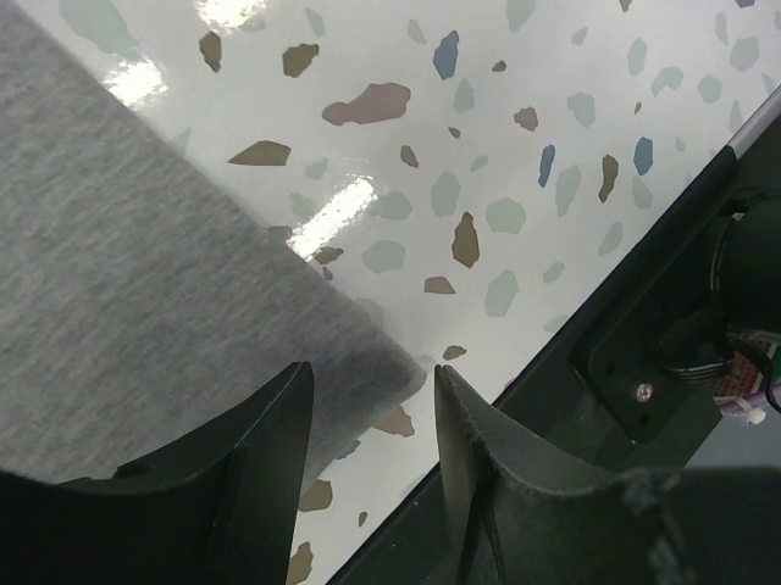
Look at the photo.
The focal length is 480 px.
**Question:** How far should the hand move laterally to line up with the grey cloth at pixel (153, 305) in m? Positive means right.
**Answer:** -0.065

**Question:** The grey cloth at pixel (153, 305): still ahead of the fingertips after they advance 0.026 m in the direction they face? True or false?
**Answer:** False

